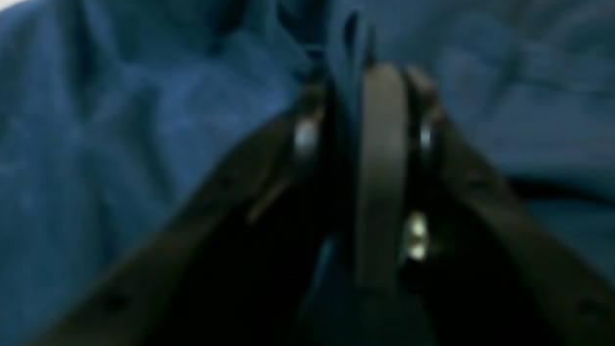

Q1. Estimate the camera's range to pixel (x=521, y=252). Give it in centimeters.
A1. 7.0 centimeters.

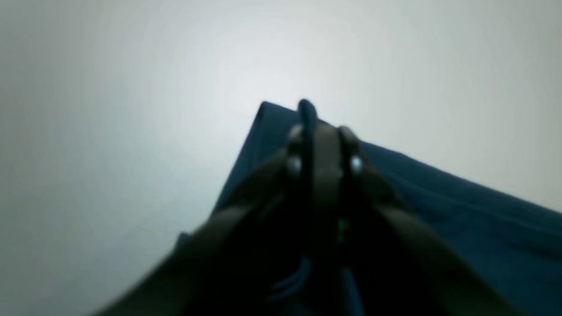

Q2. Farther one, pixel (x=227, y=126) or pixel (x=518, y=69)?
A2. Pixel (x=518, y=69).

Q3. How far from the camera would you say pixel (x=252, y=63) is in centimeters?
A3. 15.4 centimeters.

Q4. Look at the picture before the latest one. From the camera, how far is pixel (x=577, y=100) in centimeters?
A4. 19.3 centimeters.

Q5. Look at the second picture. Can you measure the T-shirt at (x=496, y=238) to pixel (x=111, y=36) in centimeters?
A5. 19.3 centimeters.

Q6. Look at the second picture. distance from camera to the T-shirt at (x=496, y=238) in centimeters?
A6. 13.9 centimeters.

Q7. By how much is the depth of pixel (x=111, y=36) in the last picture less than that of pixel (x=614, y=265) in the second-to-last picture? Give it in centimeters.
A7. 3.0 centimeters.

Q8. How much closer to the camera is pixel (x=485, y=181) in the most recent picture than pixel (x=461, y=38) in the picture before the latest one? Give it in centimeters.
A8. 3.9 centimeters.

